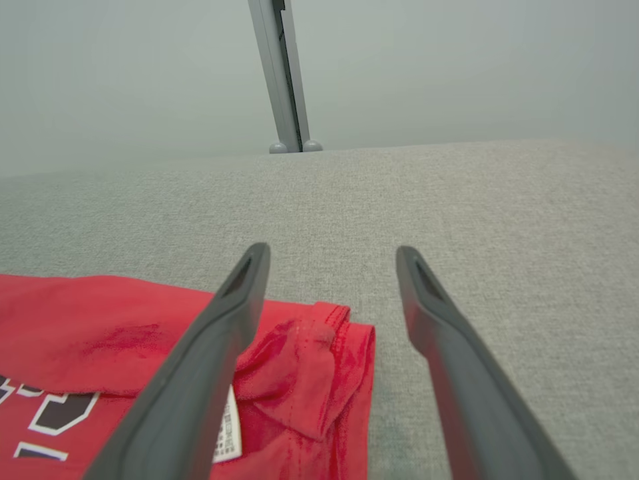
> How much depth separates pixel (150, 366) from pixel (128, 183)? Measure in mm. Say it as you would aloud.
One hundred ninety-one millimetres
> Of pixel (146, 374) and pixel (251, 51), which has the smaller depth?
Pixel (146, 374)
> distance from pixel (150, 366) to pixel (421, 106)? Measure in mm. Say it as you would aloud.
Five hundred eighty-four millimetres
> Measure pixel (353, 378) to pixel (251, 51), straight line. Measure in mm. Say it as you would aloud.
Five hundred seventy-seven millimetres
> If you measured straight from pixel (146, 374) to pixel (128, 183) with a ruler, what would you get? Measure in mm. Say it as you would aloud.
Two hundred sixty-two millimetres
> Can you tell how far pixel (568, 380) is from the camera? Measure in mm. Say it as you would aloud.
One hundred forty-seven millimetres
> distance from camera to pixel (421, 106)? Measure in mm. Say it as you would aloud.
Five hundred eighty-two millimetres
